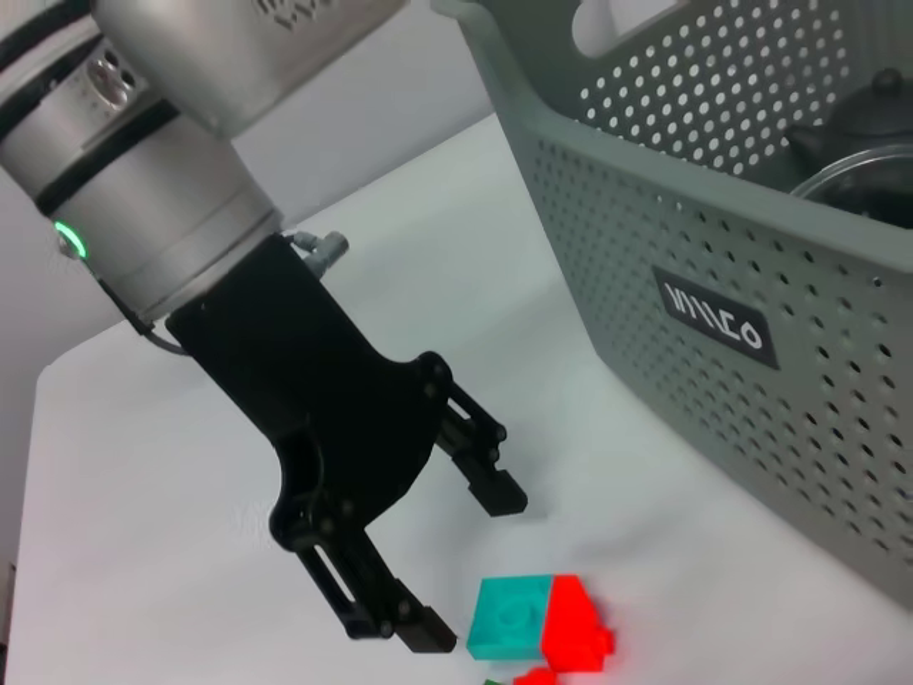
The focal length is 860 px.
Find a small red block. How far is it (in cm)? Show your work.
Position in the image: (578, 642)
Endpoints: (544, 624), (601, 624)
Size in pixels = 601 − 544 = 57 px
Actual size ≈ 2.0 cm
Distance from the camera = focal length × actual size ÷ size in pixels = 860 × 2.0 ÷ 57 = 30.2 cm
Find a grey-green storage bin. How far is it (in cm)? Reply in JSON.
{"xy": [743, 303], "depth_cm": 24.7}
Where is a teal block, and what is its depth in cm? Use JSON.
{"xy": [511, 605], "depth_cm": 32.8}
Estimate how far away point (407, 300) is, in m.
0.566
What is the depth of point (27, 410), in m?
0.755
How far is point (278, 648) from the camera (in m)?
0.373
